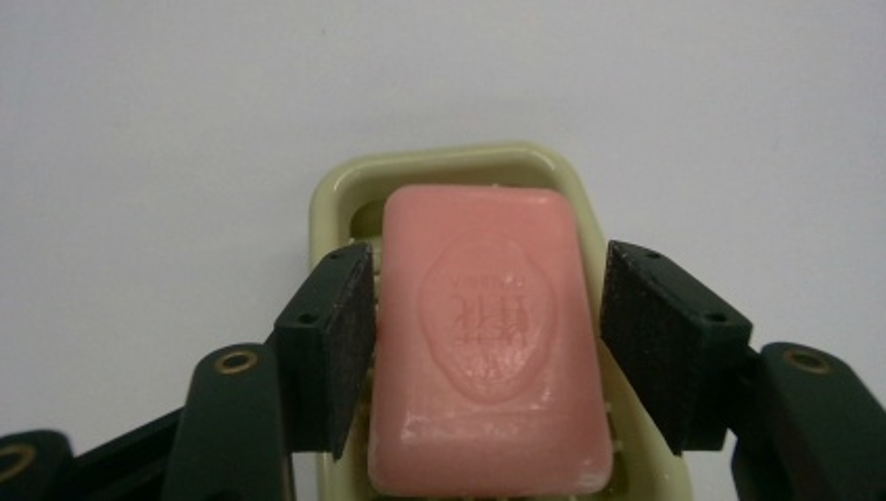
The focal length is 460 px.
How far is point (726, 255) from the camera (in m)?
0.168
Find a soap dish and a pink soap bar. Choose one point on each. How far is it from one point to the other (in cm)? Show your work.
Soap dish: pixel (506, 163), depth ≈ 14.9 cm
Pink soap bar: pixel (490, 428), depth ≈ 8.0 cm
Difference across the image ≈ 6.1 cm
Depth difference = 14.9 - 8.0 = 6.9 cm
Straight-line distance = sqrt(difference across the image^2 + depth difference^2) = sqrt(6.1^2 + 6.9^2) = 9.2 cm
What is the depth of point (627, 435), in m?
0.114
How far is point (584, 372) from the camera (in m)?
0.087
